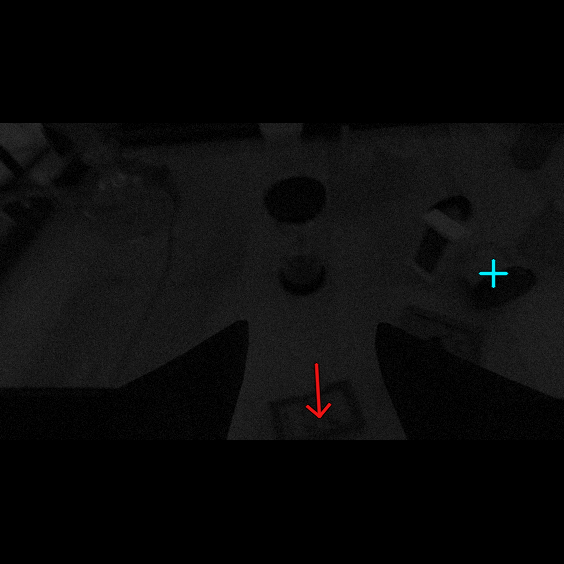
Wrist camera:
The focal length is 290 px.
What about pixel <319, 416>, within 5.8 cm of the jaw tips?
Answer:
No.
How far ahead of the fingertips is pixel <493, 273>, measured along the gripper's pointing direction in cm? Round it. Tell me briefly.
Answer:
12 cm along the approach axis.
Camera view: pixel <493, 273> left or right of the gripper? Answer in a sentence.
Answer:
I'd say right.
